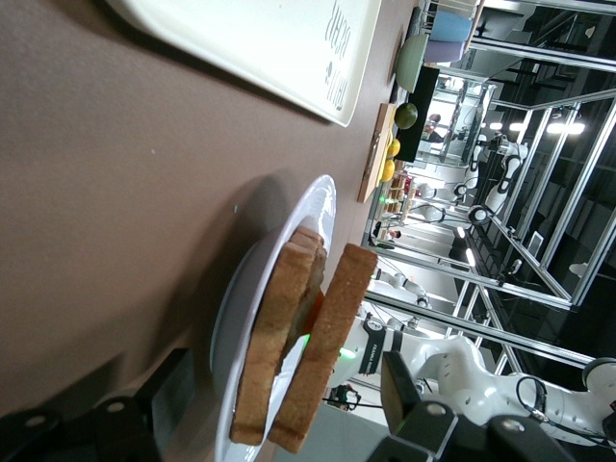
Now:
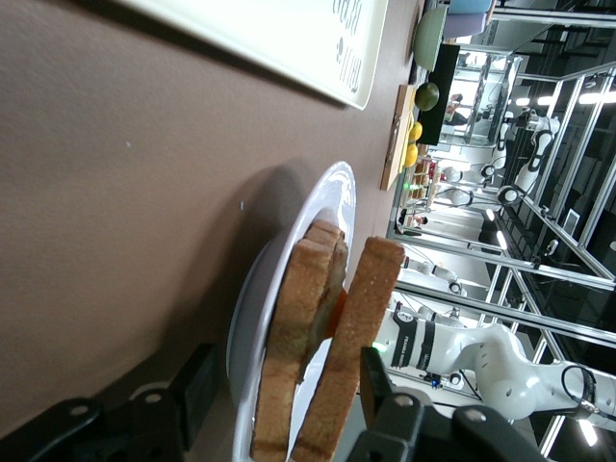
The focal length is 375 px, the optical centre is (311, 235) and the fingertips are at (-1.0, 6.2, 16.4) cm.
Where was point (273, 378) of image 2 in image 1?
[256, 365]
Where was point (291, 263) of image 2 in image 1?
[278, 262]
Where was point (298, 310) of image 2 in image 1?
[282, 304]
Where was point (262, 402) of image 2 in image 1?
[244, 387]
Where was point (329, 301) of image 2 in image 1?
[308, 300]
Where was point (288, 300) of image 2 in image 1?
[273, 295]
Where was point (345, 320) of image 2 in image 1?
[322, 316]
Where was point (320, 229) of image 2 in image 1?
[303, 235]
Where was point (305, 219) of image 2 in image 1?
[292, 225]
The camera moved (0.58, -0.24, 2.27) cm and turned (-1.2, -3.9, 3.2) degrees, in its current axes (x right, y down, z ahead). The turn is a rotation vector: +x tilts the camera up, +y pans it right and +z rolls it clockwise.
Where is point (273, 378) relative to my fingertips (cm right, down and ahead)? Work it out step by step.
Same point in image 1: (256, 365)
Lens distortion: small
With the camera's turn undone = (256, 365) rotated by (1.2, 3.9, -3.2) degrees = (289, 358)
Parallax in y = 358 - 378 = -20 px
Pixels from centre = 358 - 235 = 123 px
Depth = (focal length × move down - pixels from centre × move ahead) / parallax = (375 × (-0.24) - 123 × 2.27) / (-20) = (-90 - 279.21) / (-20) = -369.21 / (-20) = 18.5 cm
Right of the camera = (x - centre x) × depth / focal length = (273 - 311) × 18.5 / 375 = -1.9 cm
Down from the camera = (y - centre y) × depth / focal length = (378 - 235) × 18.5 / 375 = 7.1 cm
From the fingertips = (right, down, depth) - fingertips = (-1.9, 7.1, 18.5) - (-1.0, 6.2, 16.4) = (-0.9, 0.9, 2.1) cm
Would the fingertips close on that exact spot? no
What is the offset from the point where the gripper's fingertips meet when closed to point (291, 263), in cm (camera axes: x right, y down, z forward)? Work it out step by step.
Same point in image 1: (278, 262)
Lens distortion: small
With the camera's turn undone = (278, 262) rotated by (1.2, 3.9, -3.2) degrees = (305, 255)
Parallax in x = 305 - 291 = 14 px
Pixels from centre = 305 - 311 = -6 px
Depth = (focal length × move right - pixels from centre × move ahead) / parallax = (375 × 0.58 - (-6) × 2.27) / 14 = (217.5 - (-13.62)) / 14 = 231.12 / 14 = 16.5 cm
Right of the camera = (x - centre x) × depth / focal length = (291 - 311) × 16.5 / 375 = -0.9 cm
Down from the camera = (y - centre y) × depth / focal length = (263 - 235) × 16.5 / 375 = 1.2 cm
From the fingertips = (right, down, depth) - fingertips = (-0.9, 1.2, 16.5) - (-1.0, 6.2, 16.4) = (0.1, -5.0, 0.1) cm
Would the fingertips close on that exact spot? no
